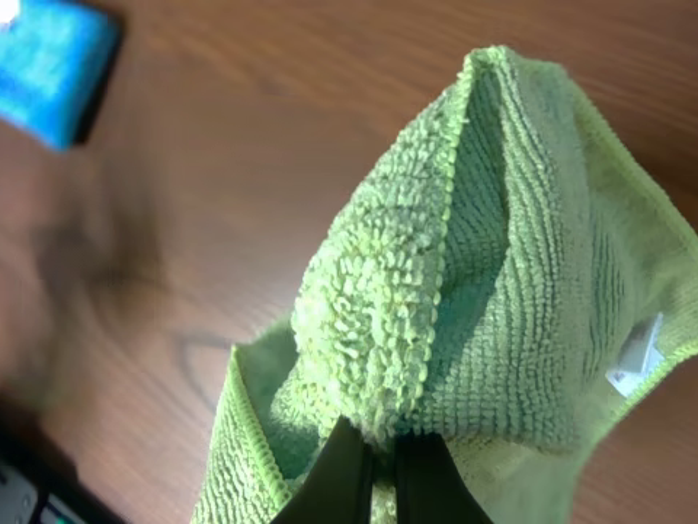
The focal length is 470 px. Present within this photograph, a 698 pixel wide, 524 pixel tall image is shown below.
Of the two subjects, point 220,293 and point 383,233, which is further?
point 220,293

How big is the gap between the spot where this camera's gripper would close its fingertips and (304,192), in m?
0.287

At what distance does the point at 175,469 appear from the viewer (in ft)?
1.324

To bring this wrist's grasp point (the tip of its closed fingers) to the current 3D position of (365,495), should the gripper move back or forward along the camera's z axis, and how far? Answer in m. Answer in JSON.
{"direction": "back", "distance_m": 0.034}

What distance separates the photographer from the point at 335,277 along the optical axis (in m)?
0.093

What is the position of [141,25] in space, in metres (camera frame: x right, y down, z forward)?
(-0.183, -0.210, 0.429)

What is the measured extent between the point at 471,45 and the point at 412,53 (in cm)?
4.3

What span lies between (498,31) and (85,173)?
37.8cm

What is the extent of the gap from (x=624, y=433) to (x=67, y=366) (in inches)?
18.22

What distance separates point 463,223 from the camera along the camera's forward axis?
90mm

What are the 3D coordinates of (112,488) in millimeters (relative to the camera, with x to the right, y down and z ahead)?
(-207, 199, 428)

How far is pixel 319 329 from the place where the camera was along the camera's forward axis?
0.092 m

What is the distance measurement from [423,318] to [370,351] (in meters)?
0.011

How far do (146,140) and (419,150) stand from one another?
1.275 feet

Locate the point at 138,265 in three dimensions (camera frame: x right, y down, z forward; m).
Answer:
(-0.182, 0.003, 0.423)

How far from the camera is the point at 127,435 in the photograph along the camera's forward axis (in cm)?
42.4

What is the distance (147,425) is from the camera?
1.364 ft

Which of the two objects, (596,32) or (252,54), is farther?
(252,54)

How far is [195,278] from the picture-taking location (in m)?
0.401

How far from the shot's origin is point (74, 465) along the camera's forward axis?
0.446 m

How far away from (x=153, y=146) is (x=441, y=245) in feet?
1.294

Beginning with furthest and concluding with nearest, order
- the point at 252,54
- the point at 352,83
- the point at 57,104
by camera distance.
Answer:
the point at 57,104
the point at 252,54
the point at 352,83

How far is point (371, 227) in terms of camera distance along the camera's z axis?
0.300 feet

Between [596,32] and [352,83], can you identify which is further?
[352,83]

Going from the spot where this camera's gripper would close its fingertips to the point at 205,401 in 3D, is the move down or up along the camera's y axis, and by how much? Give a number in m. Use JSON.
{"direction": "down", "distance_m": 0.079}

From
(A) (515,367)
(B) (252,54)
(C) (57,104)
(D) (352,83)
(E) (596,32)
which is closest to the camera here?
(A) (515,367)

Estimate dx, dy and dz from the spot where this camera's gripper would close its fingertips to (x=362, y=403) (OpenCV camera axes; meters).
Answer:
(-0.004, -0.010, -0.014)
